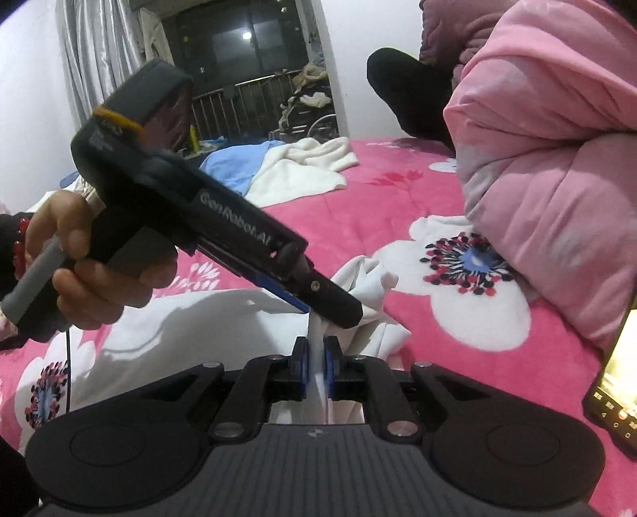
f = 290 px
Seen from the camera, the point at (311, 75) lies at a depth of 68.4 inches.
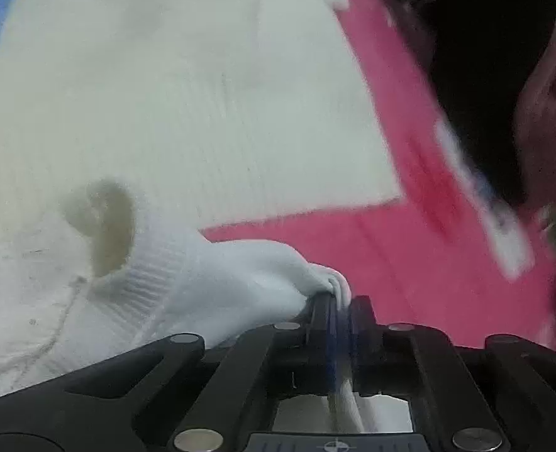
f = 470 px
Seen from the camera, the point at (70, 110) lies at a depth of 5.3 inches.
